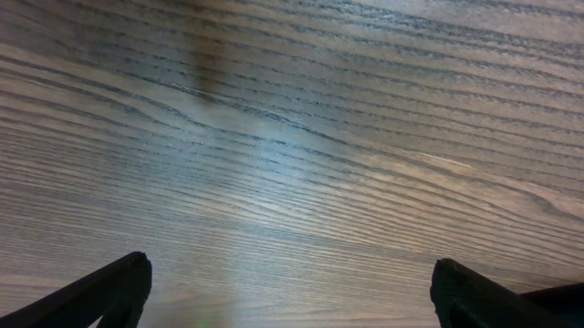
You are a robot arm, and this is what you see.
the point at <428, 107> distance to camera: 120 mm
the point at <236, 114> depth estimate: 119 mm
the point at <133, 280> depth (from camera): 86 mm
